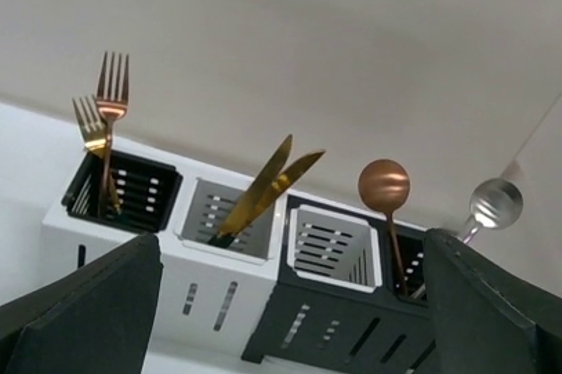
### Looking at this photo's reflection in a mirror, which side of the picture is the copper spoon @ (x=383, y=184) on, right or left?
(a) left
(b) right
a

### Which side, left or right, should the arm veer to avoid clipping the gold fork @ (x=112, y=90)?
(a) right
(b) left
a

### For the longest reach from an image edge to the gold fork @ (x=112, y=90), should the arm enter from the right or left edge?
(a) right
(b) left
a

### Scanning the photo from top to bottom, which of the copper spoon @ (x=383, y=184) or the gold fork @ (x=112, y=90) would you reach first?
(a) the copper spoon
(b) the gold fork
b

